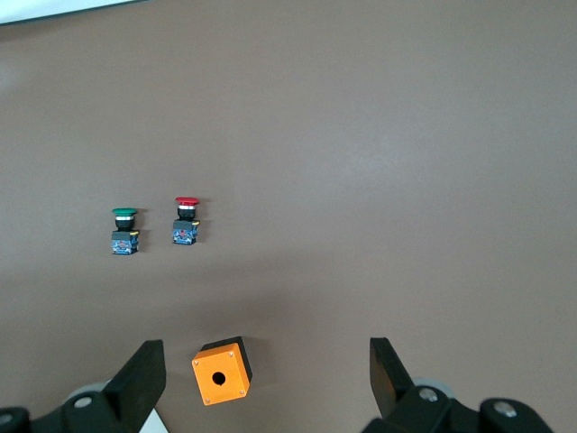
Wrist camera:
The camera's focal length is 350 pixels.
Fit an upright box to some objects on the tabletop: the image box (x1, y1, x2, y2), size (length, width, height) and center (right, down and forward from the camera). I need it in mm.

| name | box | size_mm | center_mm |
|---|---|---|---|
| orange box | [191, 336, 252, 406] | [86, 84, 64] | [-105, 252, 586] |

